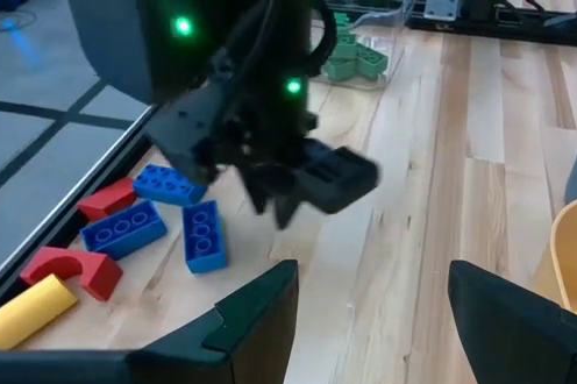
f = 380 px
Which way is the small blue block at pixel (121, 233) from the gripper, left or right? left
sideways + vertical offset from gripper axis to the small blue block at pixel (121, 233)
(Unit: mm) left 207 mm, down 76 mm
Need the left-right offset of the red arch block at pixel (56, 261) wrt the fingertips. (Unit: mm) left 248 mm
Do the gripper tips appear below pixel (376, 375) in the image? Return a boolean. false
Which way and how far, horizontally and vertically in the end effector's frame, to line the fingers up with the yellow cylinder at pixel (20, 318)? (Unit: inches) left 9.9 in, down 4.5 in
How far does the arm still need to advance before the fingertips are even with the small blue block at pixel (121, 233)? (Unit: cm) approx. 21.1 cm
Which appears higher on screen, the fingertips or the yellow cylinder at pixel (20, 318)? the fingertips
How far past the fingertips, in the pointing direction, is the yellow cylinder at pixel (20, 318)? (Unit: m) approx. 0.139 m
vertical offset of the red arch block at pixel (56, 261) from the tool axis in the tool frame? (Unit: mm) down 89 mm
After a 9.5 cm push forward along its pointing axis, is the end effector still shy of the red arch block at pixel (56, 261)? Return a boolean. true
